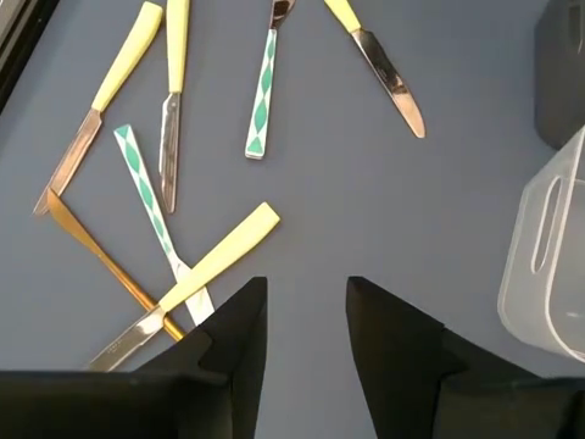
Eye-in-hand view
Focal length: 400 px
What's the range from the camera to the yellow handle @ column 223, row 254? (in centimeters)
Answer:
29.4 centimeters
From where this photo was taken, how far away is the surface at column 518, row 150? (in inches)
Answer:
12.0 inches
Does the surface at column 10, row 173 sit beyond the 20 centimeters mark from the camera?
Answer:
yes
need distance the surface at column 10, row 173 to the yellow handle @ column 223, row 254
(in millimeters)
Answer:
216 millimeters
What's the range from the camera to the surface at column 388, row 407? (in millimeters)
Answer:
79 millimeters
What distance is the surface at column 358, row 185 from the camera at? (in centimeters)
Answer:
30.8 centimeters
